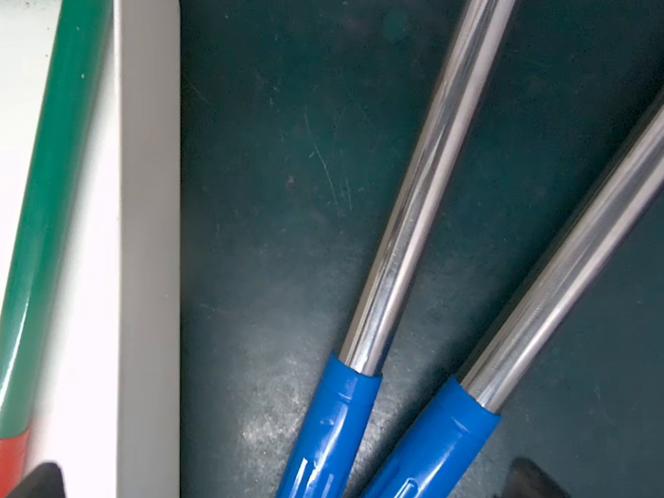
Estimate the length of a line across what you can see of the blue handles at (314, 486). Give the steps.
Real span ≈ 2.7 cm
Edges: (284, 475), (341, 497)
Span in the image = √((341 - 284)² + (497 - 475)²) = 61 px
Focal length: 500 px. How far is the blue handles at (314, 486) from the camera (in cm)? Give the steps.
Distance from the camera = focal length × real span / span in the image = 500 × 2.7 / 61 = 22.1 cm
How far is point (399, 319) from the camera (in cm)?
22.4
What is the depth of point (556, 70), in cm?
22.2
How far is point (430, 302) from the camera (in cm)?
23.7
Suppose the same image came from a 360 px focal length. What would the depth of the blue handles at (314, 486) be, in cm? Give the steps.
Distance from the camera = focal length × real span / span in the image = 360 × 2.7 / 61 = 15.9 cm
